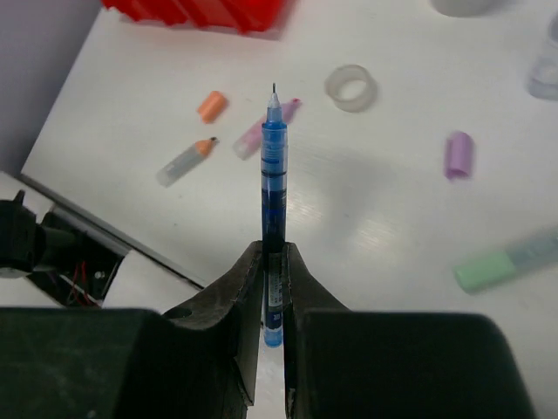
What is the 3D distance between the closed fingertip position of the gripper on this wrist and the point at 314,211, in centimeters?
23.9

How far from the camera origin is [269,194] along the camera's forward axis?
129 millimetres

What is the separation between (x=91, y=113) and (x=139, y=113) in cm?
12.0

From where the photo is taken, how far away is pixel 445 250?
0.322m

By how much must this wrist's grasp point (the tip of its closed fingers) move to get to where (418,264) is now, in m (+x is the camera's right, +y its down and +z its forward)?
(0.133, 0.037, 0.179)

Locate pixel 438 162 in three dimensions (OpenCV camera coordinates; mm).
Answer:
(153, -45, 344)

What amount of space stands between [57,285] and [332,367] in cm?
61.2

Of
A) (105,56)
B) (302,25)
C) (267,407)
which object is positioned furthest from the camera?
(105,56)

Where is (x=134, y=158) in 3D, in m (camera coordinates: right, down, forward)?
(-0.233, -0.074, 0.522)

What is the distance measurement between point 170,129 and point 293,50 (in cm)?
21.1

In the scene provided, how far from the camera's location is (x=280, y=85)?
0.446 meters

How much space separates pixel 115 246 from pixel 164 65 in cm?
29.4

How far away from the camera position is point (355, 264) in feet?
1.157

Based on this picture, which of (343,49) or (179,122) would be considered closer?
(343,49)

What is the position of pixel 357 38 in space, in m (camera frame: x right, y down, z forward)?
(0.087, -0.206, 0.417)

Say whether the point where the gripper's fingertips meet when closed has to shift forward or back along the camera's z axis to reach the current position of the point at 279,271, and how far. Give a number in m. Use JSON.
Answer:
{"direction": "back", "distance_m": 0.043}

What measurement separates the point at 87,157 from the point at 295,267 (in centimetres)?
57.7

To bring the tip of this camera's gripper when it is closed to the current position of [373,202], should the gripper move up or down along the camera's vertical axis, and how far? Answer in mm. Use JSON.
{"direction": "up", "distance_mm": 23}

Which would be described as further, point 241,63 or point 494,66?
point 241,63

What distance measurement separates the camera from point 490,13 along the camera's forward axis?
0.359 m

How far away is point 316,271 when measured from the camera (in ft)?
1.205

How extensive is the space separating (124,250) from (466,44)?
1.622 ft

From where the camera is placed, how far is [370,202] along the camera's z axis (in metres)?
0.362

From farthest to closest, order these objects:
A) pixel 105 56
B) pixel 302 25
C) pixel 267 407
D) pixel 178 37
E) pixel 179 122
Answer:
pixel 105 56 → pixel 178 37 → pixel 179 122 → pixel 302 25 → pixel 267 407

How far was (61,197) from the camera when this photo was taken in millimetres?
572

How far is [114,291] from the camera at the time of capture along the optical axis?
461 mm
